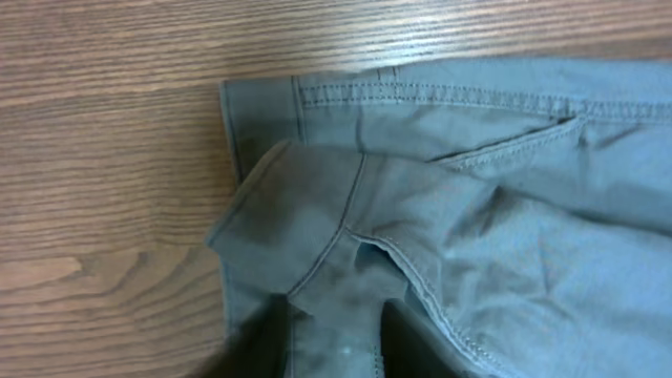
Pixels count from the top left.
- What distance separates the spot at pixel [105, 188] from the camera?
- 192 millimeters
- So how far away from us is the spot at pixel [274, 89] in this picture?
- 182 millimeters
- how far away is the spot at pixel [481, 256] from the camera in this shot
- 203 millimeters
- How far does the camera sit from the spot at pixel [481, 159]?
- 192 millimeters
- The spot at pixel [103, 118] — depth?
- 183 millimeters
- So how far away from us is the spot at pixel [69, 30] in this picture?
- 173 millimeters
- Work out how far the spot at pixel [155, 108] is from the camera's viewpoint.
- 183 millimeters
